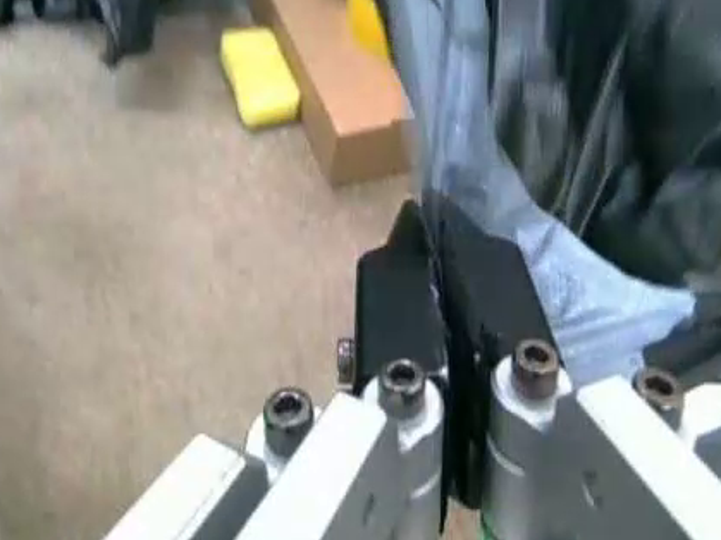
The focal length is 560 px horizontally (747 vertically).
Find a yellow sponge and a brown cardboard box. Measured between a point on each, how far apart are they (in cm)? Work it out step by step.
Yellow sponge: pixel (260, 81), depth ≈ 64.1 cm
Brown cardboard box: pixel (332, 66), depth ≈ 64.2 cm
Difference across the image ≈ 8.4 cm
Depth difference = 64.2 - 64.1 = 0.1 cm
Straight-line distance = √(difference across the image² + depth difference²) = √(8.4² + 0.1²) = 8.4 cm
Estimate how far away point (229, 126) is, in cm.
63.1
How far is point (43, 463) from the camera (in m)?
0.40
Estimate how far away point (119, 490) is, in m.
0.40
